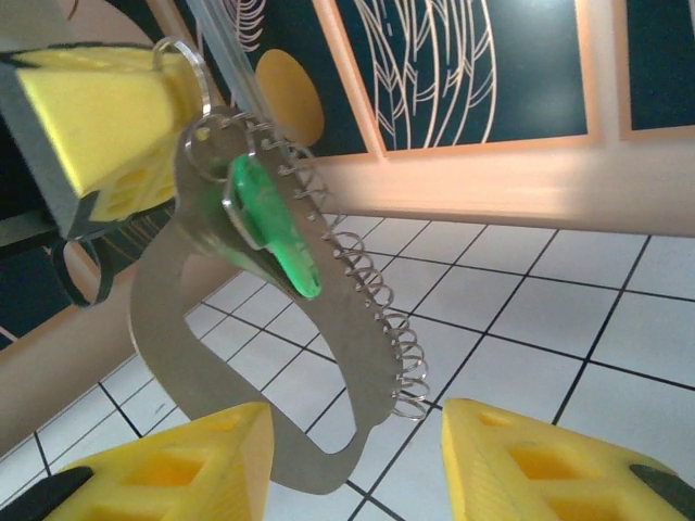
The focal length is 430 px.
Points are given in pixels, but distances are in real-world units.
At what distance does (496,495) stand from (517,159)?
566 millimetres

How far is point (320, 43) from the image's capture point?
0.66 metres

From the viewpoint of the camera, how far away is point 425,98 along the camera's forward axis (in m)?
0.60

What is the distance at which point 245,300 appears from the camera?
70.8 cm

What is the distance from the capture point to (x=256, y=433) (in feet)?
0.27

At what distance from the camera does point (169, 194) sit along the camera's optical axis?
0.15 m

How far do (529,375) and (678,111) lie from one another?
0.983 ft

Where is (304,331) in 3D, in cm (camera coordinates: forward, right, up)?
(57.4, -5.7, -8.9)

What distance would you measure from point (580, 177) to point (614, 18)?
0.17 m

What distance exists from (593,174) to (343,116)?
397mm

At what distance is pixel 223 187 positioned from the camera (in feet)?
0.41

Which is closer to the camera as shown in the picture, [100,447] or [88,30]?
[100,447]

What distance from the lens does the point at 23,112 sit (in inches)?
4.62

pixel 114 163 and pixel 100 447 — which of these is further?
pixel 100 447

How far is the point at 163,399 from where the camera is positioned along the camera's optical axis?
0.57m

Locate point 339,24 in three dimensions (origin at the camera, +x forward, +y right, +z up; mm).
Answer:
(619, -11, 349)

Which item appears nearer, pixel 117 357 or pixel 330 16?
pixel 330 16
